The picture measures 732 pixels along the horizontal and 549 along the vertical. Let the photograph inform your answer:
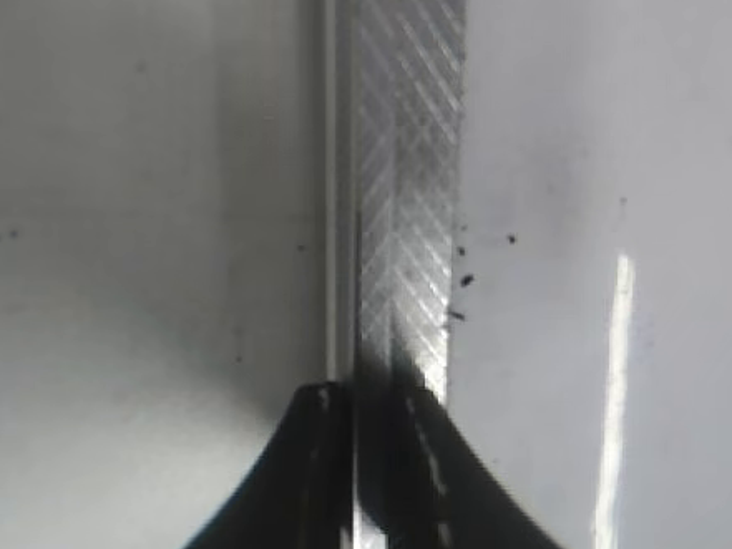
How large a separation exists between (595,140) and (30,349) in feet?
0.262

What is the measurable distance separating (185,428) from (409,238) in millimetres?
40

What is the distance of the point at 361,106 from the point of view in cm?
9.7

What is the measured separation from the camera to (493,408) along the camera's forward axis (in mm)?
126

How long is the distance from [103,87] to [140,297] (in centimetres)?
2.7

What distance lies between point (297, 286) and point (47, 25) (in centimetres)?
4.4

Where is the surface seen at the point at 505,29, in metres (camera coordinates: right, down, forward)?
(0.018, -0.031, 0.104)

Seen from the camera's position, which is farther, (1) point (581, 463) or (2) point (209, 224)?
(1) point (581, 463)

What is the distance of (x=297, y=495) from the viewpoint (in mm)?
87

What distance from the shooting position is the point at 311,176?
0.104 meters

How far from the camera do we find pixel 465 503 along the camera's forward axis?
0.087 meters

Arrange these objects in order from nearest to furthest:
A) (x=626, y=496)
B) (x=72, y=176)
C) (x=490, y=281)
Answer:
(x=72, y=176) → (x=490, y=281) → (x=626, y=496)

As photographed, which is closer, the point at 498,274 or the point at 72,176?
the point at 72,176

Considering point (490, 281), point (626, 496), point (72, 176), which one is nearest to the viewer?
point (72, 176)

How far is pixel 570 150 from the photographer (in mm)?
113

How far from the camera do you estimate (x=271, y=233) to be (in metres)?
0.104

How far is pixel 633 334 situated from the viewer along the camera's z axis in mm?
129

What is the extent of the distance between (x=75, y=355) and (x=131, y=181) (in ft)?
0.079

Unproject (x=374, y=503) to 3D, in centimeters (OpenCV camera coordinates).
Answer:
(0.1, 3.3, 12.1)

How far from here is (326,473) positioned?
0.093 metres

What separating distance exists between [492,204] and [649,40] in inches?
1.20

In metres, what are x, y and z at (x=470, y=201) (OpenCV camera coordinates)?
(0.014, -0.010, 0.111)

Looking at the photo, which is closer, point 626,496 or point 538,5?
point 538,5
